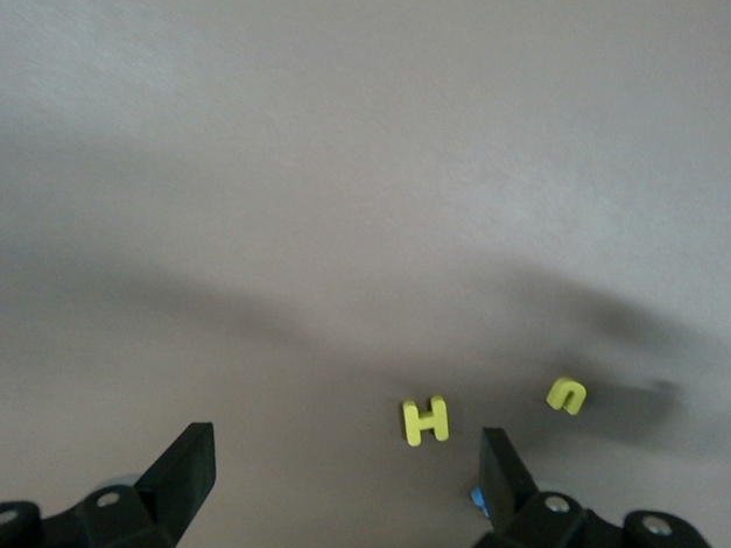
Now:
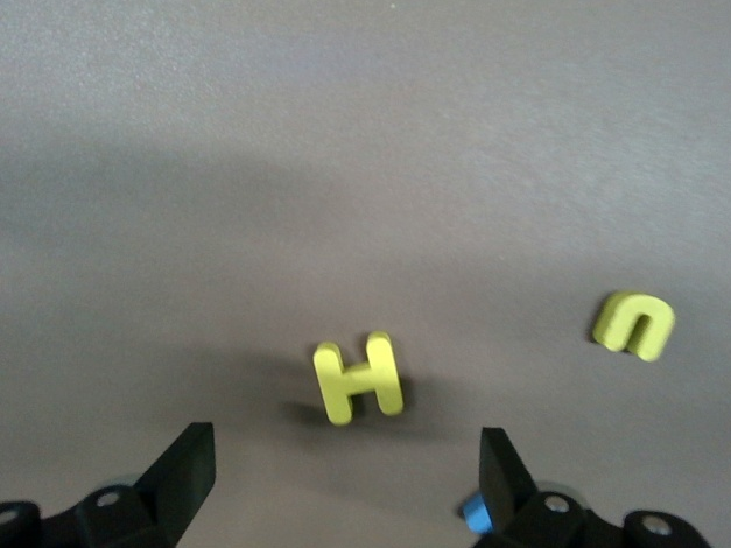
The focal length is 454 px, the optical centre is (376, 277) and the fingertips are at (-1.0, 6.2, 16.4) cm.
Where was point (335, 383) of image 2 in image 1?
[414, 423]
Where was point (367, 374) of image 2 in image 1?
[431, 418]
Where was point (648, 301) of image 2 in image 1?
[574, 384]
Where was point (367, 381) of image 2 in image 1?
[430, 422]
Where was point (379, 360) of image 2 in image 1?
[438, 410]
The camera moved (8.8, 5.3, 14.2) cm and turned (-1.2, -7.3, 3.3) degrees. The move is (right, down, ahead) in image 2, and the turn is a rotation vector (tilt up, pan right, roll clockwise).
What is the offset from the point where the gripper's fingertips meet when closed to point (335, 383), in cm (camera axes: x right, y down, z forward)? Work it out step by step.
In image 1: (414, 423)
Lens distortion: small
With the camera's turn undone = (414, 423) rotated by (1.2, 7.3, -3.3) degrees = (481, 411)
Disparity in x = 481 - 335 = 146 px
Pixels from centre = 481 - 376 = 105 px
Depth = (focal length * move right - pixels from centre * move ahead) / disparity = (454 * 8.8 - 105 * 14.2) / 146 = (3995.2 - 1491) / 146 = 2504.2 / 146 = 17.2 cm
Right of the camera = (x - centre x) * depth / focal length = (335 - 376) * 17.2 / 454 = -1.6 cm
Down from the camera = (y - centre y) * depth / focal length = (383 - 277) * 17.2 / 454 = 4.0 cm
Offset = (right, down, depth) - fingertips = (-1.6, 4.0, 17.2) - (-1.0, 6.2, 16.4) = (-0.6, -2.2, 0.8) cm
Between the fingers? no
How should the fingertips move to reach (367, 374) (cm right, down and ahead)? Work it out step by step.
In image 1: (431, 418)
Lens distortion: small
With the camera's turn undone = (431, 418) rotated by (1.2, 7.3, -3.3) degrees = (498, 406)
Disparity in x = 498 - 367 = 131 px
Pixels from centre = 498 - 376 = 122 px
Depth = (focal length * move right - pixels from centre * move ahead) / disparity = (454 * 8.8 - 122 * 14.2) / 131 = (3995.2 - 1732.4) / 131 = 2262.8 / 131 = 17.3 cm
Right of the camera = (x - centre x) * depth / focal length = (367 - 376) * 17.3 / 454 = -0.3 cm
Down from the camera = (y - centre y) * depth / focal length = (374 - 277) * 17.3 / 454 = 3.7 cm
Offset = (right, down, depth) - fingertips = (-0.3, 3.7, 17.3) - (-1.0, 6.2, 16.4) = (0.7, -2.5, 0.9) cm
Between the fingers? no
